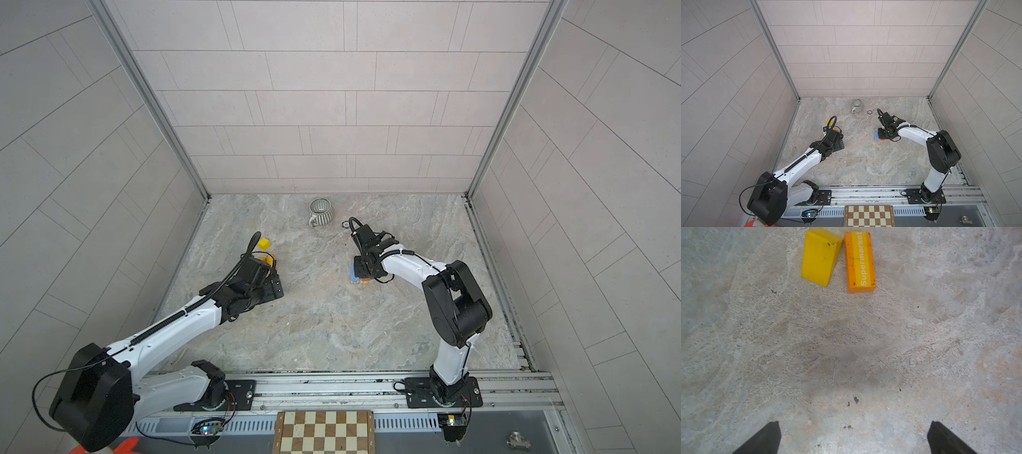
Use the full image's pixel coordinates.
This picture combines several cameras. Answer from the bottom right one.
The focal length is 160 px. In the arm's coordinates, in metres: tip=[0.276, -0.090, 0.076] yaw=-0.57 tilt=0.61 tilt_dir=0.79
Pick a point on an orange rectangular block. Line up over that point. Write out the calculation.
Orange rectangular block: at (860, 261)
Where the gripper would land: (843, 400)
Offset right in the picture: about 0.016 m
Offset up in the picture: about 0.135 m
Picture right, in the arm's axes = (cos(yaw), sin(yaw)) = (cos(-0.57), sin(-0.57)) = (0.842, -0.540)
Picture up, in the arm's axes = (-sin(yaw), cos(yaw)) = (0.540, 0.842)
Move = offset right * picture right + offset up * picture up = 0.016 * (0.842, -0.540) + 0.135 * (0.540, 0.842) = (0.086, 0.105) m
New position = tip + move = (0.276, -0.090) + (0.086, 0.105) = (0.362, 0.015) m
Length of the move = sqrt(0.086^2 + 0.105^2) = 0.136 m
Lined up before the move (within 0.02 m)? 0.136 >= 0.02, so no
